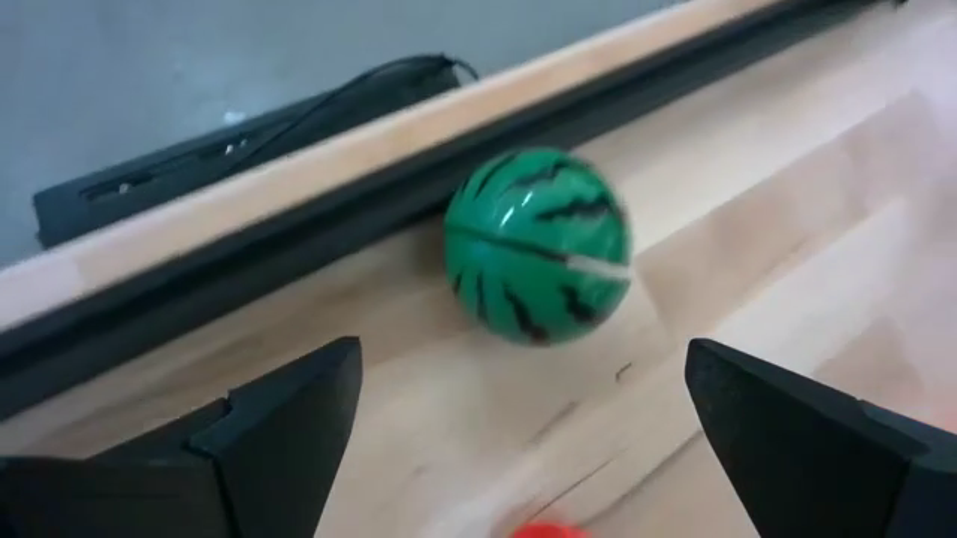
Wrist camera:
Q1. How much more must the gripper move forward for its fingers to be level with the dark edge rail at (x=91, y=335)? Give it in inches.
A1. 1.0 in.

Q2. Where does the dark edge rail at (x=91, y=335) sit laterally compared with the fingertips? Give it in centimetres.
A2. 12.2 cm left.

